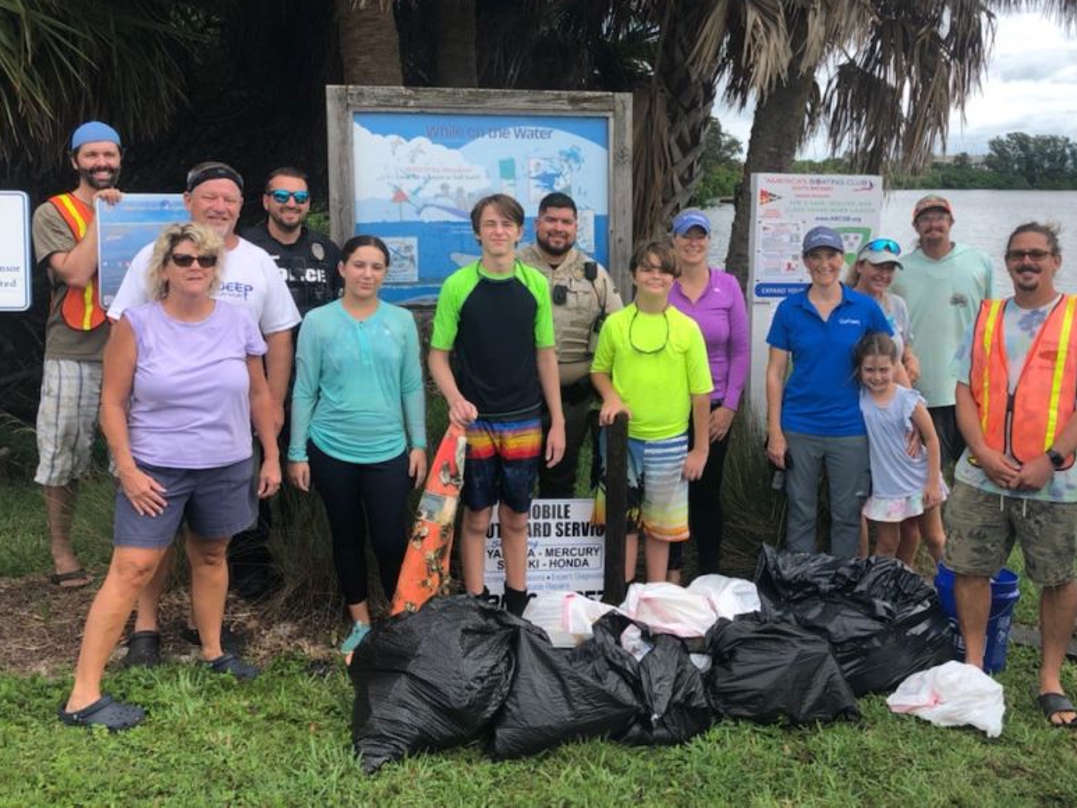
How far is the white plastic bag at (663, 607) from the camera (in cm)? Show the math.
Edges: (626, 594), (715, 623)
Actual size ≈ 35.4 cm
Size in the image = √((715 - 626)² + (623 - 594)²) = 94 px
Focal length ≈ 1000 px
Depth = focal length × actual size / size in the image = 1000 × 35.4 / 94 = 376.6 cm
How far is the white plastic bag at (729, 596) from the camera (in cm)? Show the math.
Edges: (689, 589), (761, 602)
Actual size ≈ 29.2 cm
Size in the image = √((761 - 689)² + (602 - 589)²) = 73 px
Depth = focal length × actual size / size in the image = 1000 × 29.2 / 73 = 400.0 cm
